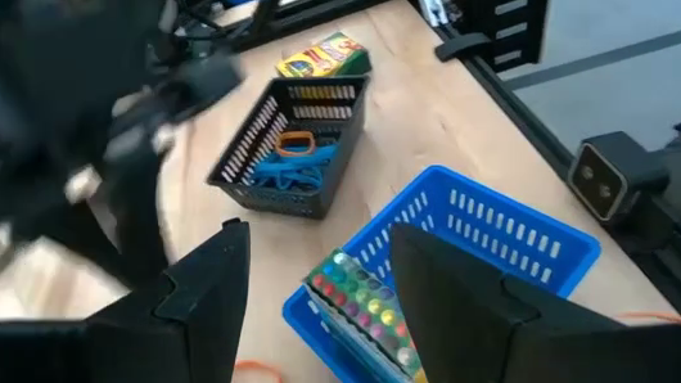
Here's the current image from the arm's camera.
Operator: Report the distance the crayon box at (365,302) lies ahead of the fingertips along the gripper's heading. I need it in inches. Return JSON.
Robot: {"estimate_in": 2.7}
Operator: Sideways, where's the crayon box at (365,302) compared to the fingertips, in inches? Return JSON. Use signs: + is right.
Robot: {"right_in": 1.1}
